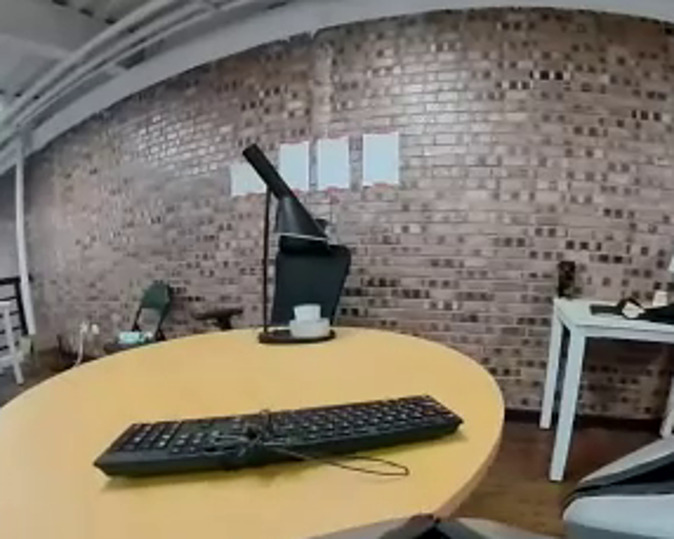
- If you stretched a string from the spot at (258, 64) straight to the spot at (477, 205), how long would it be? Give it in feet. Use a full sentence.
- The distance of the spot at (258, 64) from the spot at (477, 205) is about 5.3 ft.
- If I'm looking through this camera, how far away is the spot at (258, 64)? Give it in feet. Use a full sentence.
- Relative to the camera, the spot at (258, 64) sits at a depth of 7.3 ft.
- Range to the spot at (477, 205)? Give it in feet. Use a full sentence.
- Measured from the camera, the spot at (477, 205) is 5.7 ft away.
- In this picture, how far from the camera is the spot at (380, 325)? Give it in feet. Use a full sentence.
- Measured from the camera, the spot at (380, 325) is 6.5 ft away.
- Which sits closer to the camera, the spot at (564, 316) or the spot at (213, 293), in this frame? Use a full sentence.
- Of the spot at (564, 316) and the spot at (213, 293), nearest the camera position is the spot at (564, 316).
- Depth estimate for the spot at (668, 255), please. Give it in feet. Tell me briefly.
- The depth of the spot at (668, 255) is 4.3 ft.
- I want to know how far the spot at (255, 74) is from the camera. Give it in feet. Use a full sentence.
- The camera is separated from the spot at (255, 74) by 7.4 ft.
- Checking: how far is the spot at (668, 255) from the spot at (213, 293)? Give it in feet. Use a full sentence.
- Measured point to point, the spot at (668, 255) and the spot at (213, 293) are 8.9 ft apart.
